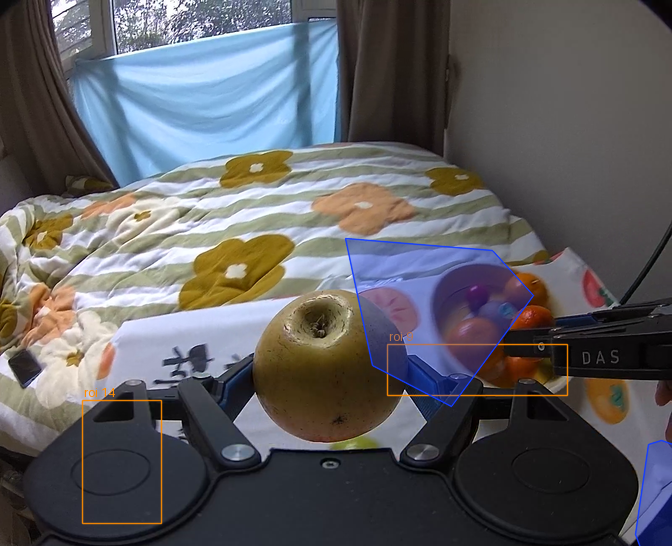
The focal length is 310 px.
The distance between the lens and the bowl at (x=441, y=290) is 14.1 inches.
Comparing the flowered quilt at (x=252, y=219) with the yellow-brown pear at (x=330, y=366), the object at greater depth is the flowered quilt.
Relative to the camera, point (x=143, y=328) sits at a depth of 13.8 inches.
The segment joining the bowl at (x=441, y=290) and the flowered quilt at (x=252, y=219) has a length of 25.1 inches.
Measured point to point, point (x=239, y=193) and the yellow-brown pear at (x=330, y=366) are 38.4 inches apart.
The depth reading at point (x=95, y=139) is 43.4 inches.
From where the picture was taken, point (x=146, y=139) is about 47.9 inches away.
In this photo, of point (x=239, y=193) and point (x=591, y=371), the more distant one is point (x=239, y=193).
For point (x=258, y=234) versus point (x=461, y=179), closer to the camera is point (x=258, y=234).
